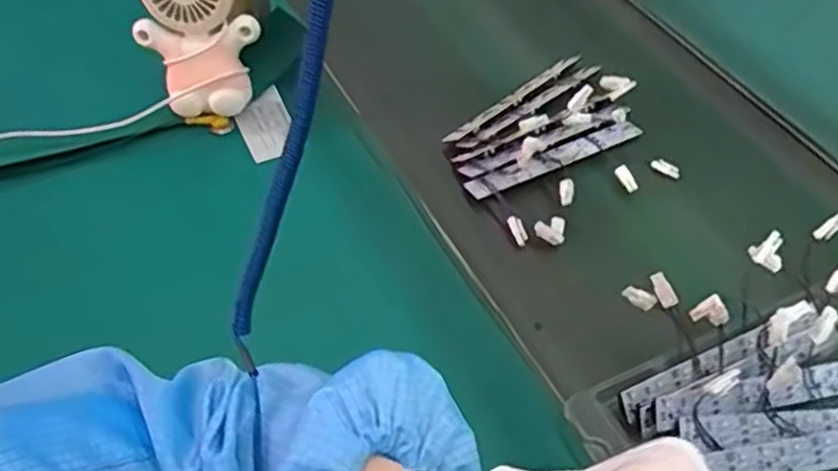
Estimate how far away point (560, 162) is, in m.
0.648
